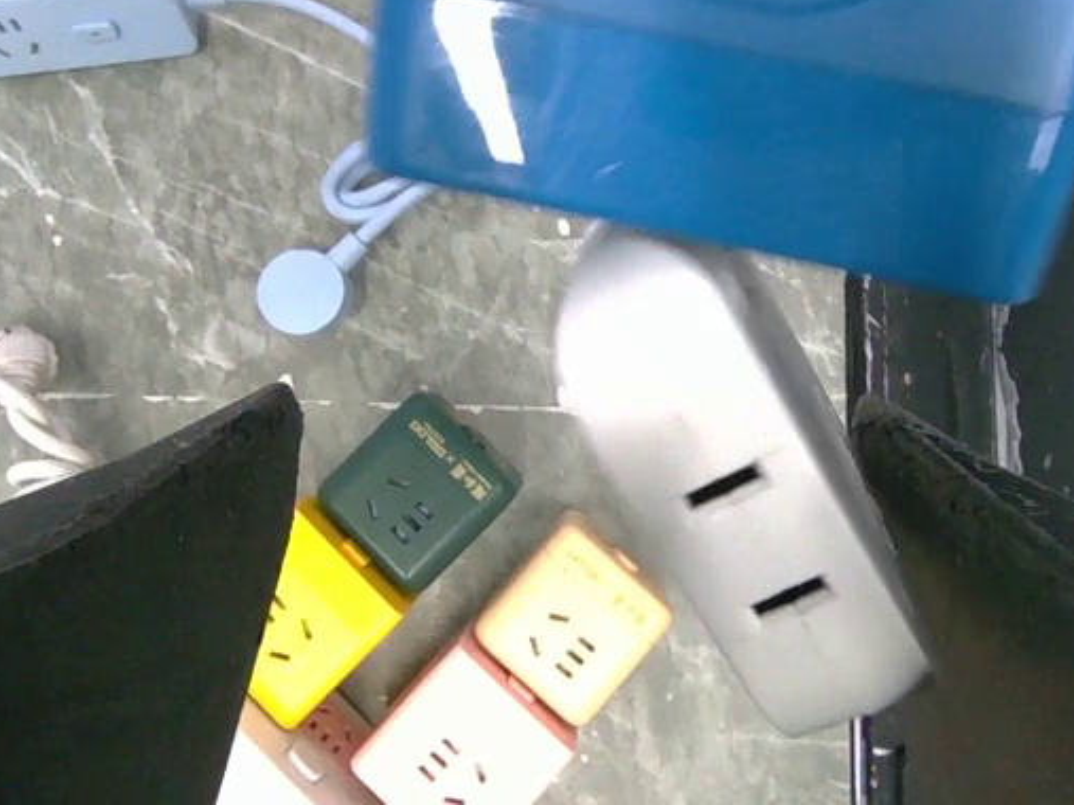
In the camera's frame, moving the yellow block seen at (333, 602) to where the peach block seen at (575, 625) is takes 8.8 cm to the right, 1.2 cm down and 1.1 cm forward.
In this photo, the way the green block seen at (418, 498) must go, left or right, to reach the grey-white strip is right.
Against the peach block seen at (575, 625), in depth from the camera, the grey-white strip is closer.
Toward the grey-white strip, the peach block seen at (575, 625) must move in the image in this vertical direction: up.
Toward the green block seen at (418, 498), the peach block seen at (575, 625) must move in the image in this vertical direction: up.
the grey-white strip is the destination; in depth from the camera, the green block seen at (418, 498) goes closer
